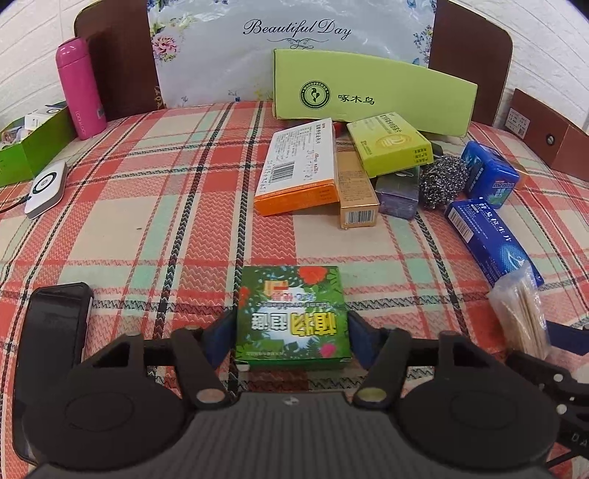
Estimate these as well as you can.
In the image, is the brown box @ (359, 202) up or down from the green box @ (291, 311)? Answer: up
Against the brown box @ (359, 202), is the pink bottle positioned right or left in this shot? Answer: left
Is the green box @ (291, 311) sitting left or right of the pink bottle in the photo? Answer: right
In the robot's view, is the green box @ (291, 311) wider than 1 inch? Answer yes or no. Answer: Yes.
